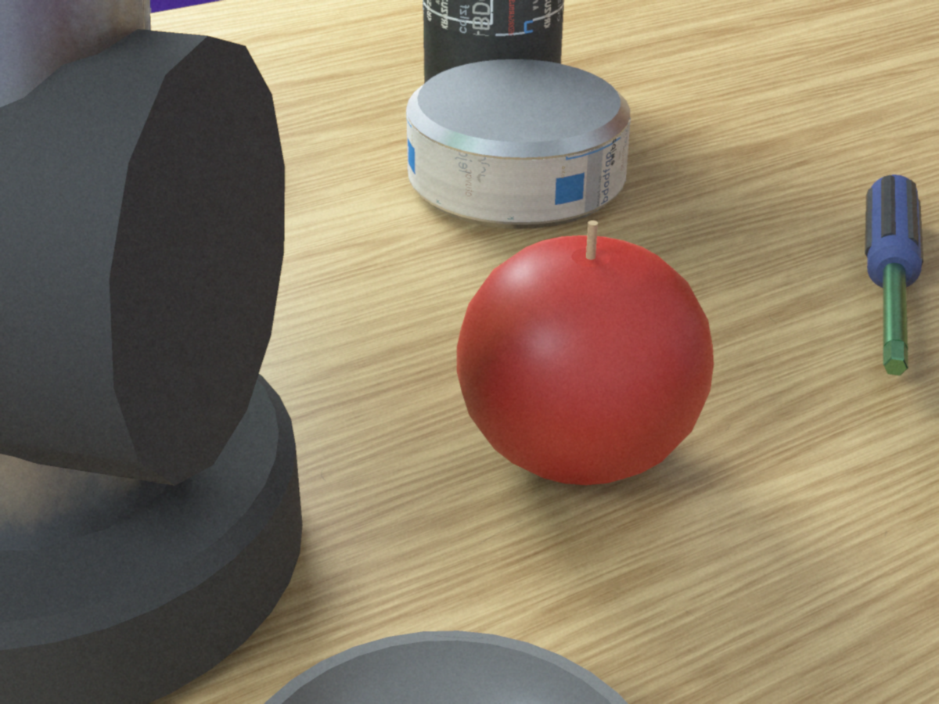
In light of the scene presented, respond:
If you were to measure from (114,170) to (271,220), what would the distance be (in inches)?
3.20

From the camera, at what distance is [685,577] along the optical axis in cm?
34.7

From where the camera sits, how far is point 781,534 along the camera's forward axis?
361mm

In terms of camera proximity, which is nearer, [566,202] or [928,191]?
[566,202]

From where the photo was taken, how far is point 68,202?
24.6cm

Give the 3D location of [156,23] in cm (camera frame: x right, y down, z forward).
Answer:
(-15.5, -16.3, 67.1)

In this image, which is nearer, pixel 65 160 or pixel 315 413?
pixel 65 160

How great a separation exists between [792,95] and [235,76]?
37.2 cm

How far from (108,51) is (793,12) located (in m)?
0.499

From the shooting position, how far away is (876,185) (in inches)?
19.58

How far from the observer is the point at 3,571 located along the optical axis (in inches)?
11.71

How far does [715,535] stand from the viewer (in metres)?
0.361

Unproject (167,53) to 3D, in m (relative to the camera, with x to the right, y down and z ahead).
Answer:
(-0.059, -0.058, 0.264)

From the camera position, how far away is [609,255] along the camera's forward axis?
355 mm

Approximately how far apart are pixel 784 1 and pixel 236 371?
483mm

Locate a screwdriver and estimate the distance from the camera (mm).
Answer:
(894, 258), 454 mm

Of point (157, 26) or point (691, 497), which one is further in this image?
point (157, 26)

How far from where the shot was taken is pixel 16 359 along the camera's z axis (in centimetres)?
25.3
